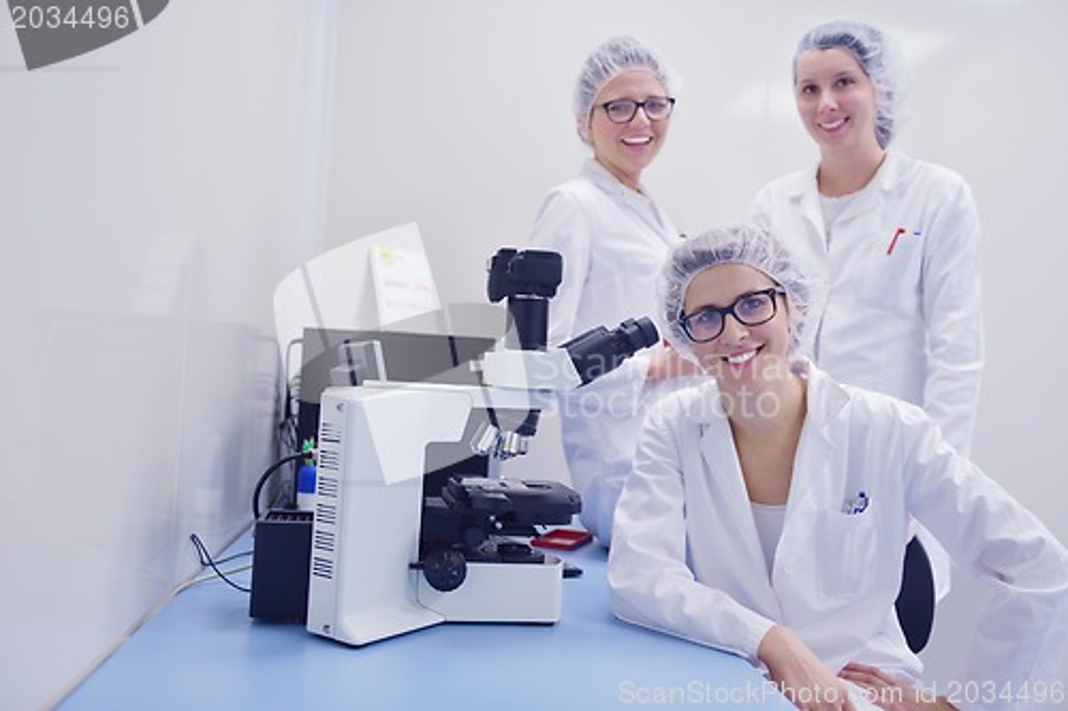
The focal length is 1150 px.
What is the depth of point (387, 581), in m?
1.283
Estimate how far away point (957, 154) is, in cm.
263.4
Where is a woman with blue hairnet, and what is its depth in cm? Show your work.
Pixel: (883, 240)
Opposite edges: (823, 26), (947, 590)
Size in the image = sqrt((947 - 823)^2 + (590 - 26)^2) = 577 px
Real size: about 103.3 cm
Depth = focal length * real size / size in the image = 1150 * 103.3 / 577 = 205.9 cm
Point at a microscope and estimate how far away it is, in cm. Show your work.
Pixel: (470, 517)
Opposite edges: (347, 641), (560, 257)
Size in the image = sqrt((560 - 347)^2 + (641 - 257)^2) = 439 px
Real size: about 50.5 cm
Depth = focal length * real size / size in the image = 1150 * 50.5 / 439 = 132.3 cm
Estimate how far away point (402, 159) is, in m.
2.538
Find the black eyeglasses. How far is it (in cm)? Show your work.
Pixel: (742, 312)
Opposite edges: (684, 329), (784, 291)
Size in the image = sqrt((784 - 684)^2 + (329 - 291)^2) = 107 px
Real size: about 14.6 cm
Depth = focal length * real size / size in the image = 1150 * 14.6 / 107 = 156.9 cm
